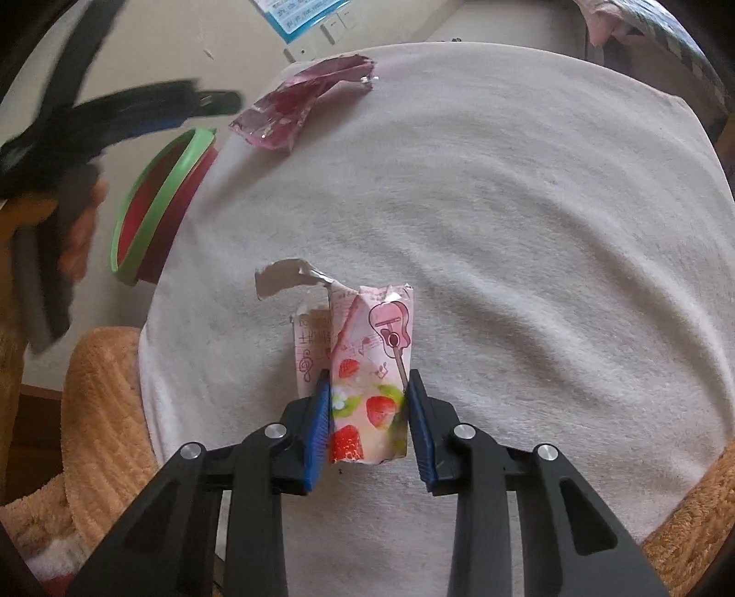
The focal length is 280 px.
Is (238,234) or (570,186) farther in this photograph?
(238,234)

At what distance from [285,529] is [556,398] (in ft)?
0.618

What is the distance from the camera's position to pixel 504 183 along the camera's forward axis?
14.6 cm

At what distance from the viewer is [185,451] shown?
0.200ft

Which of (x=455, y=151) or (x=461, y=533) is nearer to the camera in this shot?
(x=461, y=533)

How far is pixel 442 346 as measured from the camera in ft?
0.463

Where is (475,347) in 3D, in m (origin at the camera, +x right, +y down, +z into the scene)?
(0.054, 0.019, 0.135)

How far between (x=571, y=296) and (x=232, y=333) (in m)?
0.223

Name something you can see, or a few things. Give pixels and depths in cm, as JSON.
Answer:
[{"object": "wrapper", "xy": [299, 110], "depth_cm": 20.5}, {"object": "bin", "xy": [156, 202], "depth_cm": 21.7}, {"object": "torn carton", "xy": [372, 381], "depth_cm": 10.4}]

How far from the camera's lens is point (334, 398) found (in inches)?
4.06

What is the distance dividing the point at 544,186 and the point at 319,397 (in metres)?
0.169

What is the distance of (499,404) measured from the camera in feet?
0.406

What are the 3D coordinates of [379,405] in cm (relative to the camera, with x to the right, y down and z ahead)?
(0.4, 3.6, 10.2)

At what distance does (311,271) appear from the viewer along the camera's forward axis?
0.121 m

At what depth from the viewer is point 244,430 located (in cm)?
17.3

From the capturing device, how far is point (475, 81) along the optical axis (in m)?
0.171

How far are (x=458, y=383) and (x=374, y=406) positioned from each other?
54mm

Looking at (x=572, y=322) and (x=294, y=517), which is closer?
(x=572, y=322)
